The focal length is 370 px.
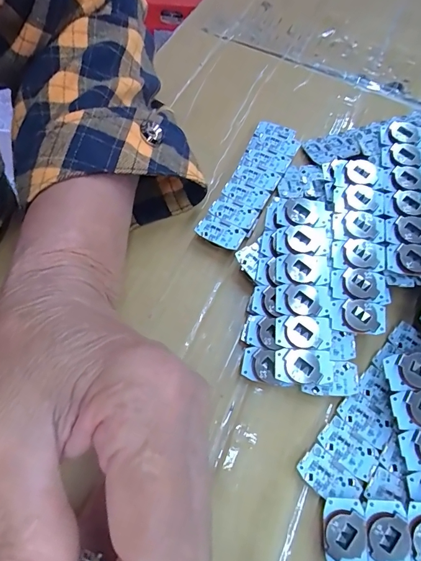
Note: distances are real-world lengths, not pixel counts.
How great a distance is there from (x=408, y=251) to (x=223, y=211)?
0.366 feet

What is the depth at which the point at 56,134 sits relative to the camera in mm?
186

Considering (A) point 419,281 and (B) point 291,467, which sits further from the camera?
(A) point 419,281

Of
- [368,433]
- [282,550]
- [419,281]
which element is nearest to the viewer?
[282,550]

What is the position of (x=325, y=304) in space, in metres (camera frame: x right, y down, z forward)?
(0.064, 0.013, 0.206)

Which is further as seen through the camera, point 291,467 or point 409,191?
point 409,191

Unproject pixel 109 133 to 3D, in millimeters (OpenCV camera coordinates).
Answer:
(-52, -76, 193)

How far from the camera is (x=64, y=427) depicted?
0.117 meters

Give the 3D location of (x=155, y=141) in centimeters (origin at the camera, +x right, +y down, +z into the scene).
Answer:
(-3.1, -7.8, 21.0)

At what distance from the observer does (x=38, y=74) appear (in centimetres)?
21.2

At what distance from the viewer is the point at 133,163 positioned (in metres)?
0.193

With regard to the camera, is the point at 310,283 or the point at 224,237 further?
the point at 224,237

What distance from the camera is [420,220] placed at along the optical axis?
0.717 ft

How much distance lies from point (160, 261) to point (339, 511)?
160 mm

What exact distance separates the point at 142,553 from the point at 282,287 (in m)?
0.146

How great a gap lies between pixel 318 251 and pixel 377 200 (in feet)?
0.170

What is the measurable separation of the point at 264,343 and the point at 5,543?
0.138m

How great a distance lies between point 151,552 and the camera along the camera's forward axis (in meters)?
0.094

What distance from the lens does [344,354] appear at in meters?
0.203

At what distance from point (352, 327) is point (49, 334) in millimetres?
153

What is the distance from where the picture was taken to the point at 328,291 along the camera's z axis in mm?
211

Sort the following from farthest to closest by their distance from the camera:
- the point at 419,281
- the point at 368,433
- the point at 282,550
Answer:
1. the point at 419,281
2. the point at 368,433
3. the point at 282,550

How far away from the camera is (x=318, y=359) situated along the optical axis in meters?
0.197
